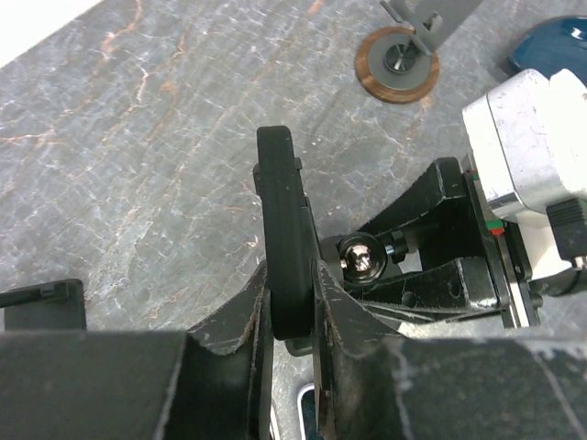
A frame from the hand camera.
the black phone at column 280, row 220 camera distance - 11 centimeters.
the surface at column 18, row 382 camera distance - 3 centimeters.
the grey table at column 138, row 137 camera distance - 38 centimeters.
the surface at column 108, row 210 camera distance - 36 centimeters.
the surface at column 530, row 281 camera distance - 16 centimeters.
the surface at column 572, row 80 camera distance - 10 centimeters.
